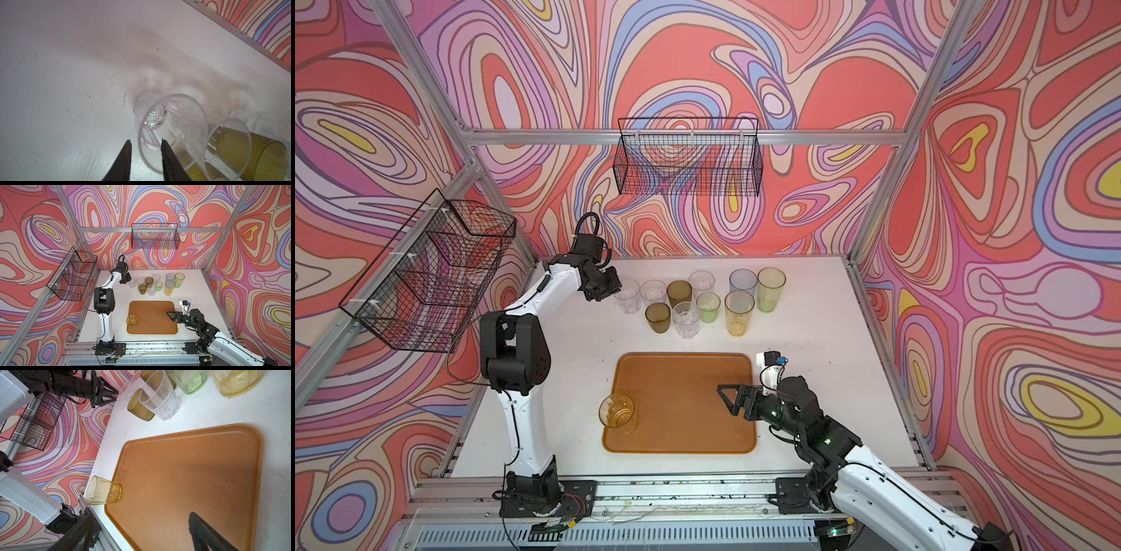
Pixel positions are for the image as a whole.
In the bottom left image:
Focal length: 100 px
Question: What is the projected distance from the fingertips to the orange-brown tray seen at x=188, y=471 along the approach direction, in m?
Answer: Approx. 0.109 m

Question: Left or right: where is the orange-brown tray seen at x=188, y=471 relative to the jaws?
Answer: Right

